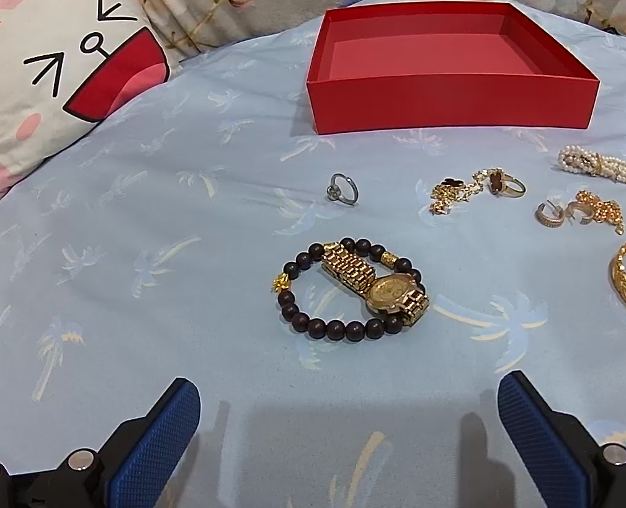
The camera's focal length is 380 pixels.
Is the spot at 389,229 more in the foreground than the spot at 397,355? (yes/no) Answer: No
Report the depth value at the spot at 225,129. Tell me briefly. Answer: In camera coordinates, the spot at 225,129 has a depth of 347 millimeters.
Work out how far the spot at 566,502 is from the camera's viewpoint. Tell me briefly. Answer: The depth of the spot at 566,502 is 56 millimeters.
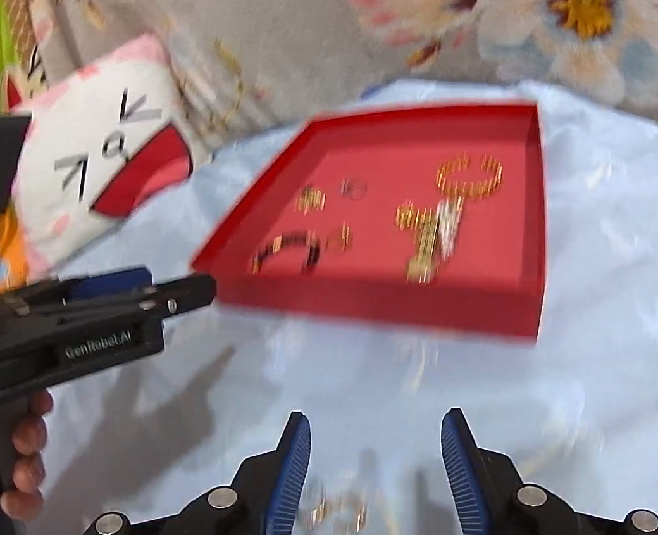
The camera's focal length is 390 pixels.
Is the spot at 482,328 more in the foreground than the spot at 50,390? (yes/no) Answer: Yes
Report the depth value at the spot at 564,480. Tell me briefly. Answer: In camera coordinates, the spot at 564,480 has a depth of 132 millimeters.
Work out how far the spot at 209,448 is from the camera's viewpoint. Tell me briefly. Answer: The depth of the spot at 209,448 is 205 millimeters.
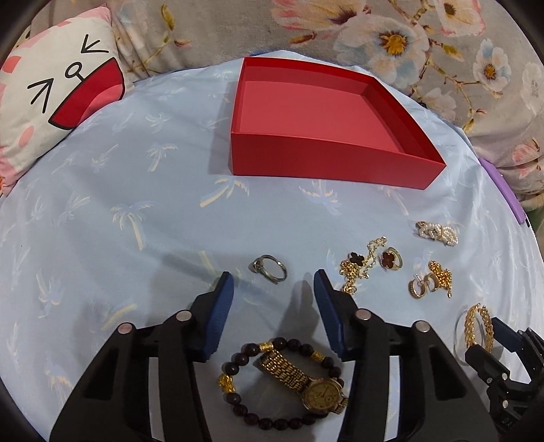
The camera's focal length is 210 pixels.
Is the spot at 185,164 more in the foreground than the spot at 241,341? (yes/no) Answer: No
Report the depth value at the spot at 315,227. Tell me briefly. Answer: In camera coordinates, the spot at 315,227 has a depth of 162 millimeters.
Work out how far the spot at 281,160 is from the camera's viewpoint. Tell me briefly. Answer: The depth of the spot at 281,160 is 175 millimeters.
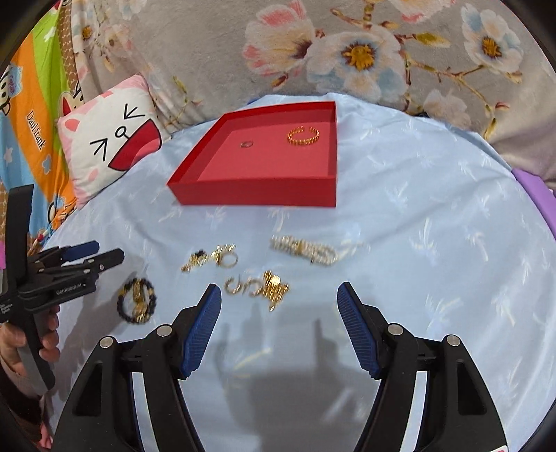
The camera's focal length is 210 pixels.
Is the spot at 400,249 more in the foreground than the spot at 402,113? (yes/no) Answer: Yes
Report the depth value at the spot at 456,308. Tell me briefly. Answer: In camera coordinates, the spot at 456,308 has a depth of 142 millimeters.
Work out how far the spot at 253,72 is from the camera's viewpoint. Tell me briefly. Answer: The depth of the spot at 253,72 is 408 millimeters.
